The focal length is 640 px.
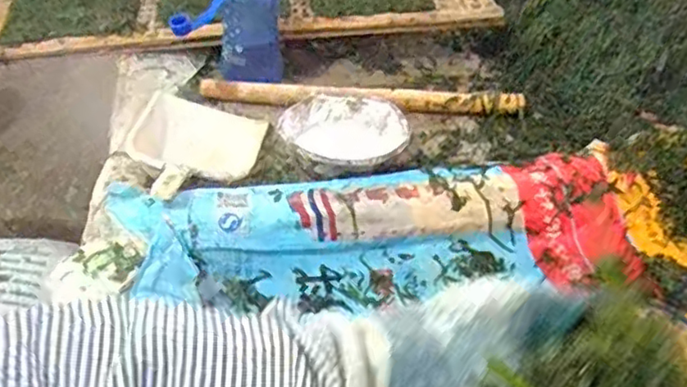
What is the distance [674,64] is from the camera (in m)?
1.08

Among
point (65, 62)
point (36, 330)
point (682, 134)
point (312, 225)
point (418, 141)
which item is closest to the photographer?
point (36, 330)

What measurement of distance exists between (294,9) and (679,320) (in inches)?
33.14

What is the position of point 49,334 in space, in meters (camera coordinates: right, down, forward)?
(-0.128, 0.062, 0.278)

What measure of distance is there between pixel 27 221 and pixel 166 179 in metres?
1.41

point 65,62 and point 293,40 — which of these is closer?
point 293,40

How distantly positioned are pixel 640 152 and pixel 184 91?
0.73 metres

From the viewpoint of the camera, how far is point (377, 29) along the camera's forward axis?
1.24 meters

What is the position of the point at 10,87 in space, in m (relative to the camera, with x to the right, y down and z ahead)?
(-1.235, -0.393, 2.359)

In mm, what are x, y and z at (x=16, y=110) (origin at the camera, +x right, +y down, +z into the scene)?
(-1208, -308, 2354)

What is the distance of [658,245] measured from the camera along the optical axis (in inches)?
34.42

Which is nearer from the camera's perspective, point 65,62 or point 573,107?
point 573,107

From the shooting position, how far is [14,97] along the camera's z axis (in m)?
2.37

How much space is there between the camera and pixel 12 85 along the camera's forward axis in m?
2.37

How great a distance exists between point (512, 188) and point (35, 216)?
1.62 metres

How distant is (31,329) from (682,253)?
2.739ft

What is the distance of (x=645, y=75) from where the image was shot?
3.589ft

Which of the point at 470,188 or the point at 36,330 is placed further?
the point at 470,188

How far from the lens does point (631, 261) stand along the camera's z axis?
0.86 metres

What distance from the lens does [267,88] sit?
1091mm

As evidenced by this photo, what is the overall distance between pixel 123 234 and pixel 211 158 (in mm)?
199

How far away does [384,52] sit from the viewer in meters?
1.29

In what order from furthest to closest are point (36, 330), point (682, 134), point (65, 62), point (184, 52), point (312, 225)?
point (65, 62)
point (184, 52)
point (682, 134)
point (312, 225)
point (36, 330)
